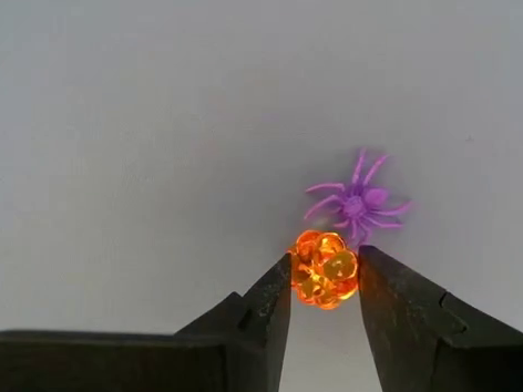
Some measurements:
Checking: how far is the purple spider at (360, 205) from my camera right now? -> 11.6cm
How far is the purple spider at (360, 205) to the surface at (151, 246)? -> 7.0cm
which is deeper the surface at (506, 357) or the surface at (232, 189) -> the surface at (232, 189)
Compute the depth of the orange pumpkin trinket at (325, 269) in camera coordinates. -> 10.0cm
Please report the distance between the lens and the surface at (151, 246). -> 12.1cm
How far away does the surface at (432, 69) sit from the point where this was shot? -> 11.1cm
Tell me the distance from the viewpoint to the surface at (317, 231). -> 11.7cm
